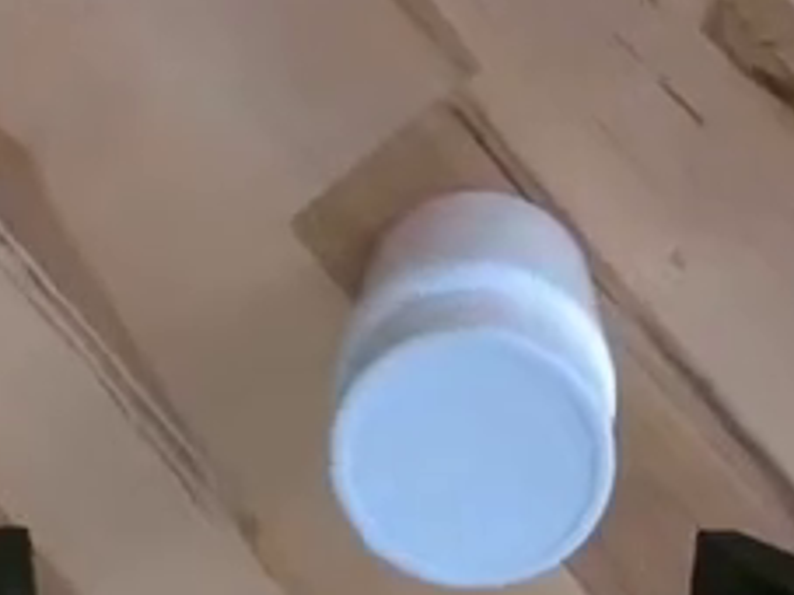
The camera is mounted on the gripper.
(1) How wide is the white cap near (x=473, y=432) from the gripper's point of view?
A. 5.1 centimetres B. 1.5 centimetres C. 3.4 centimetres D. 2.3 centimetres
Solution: C
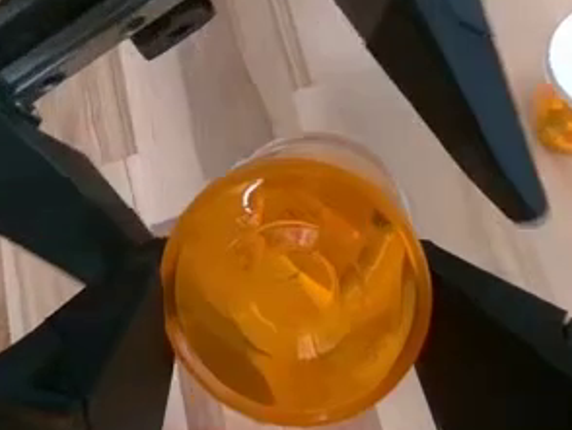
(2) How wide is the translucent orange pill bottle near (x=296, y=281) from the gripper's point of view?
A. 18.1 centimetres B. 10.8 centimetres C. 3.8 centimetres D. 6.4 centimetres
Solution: C
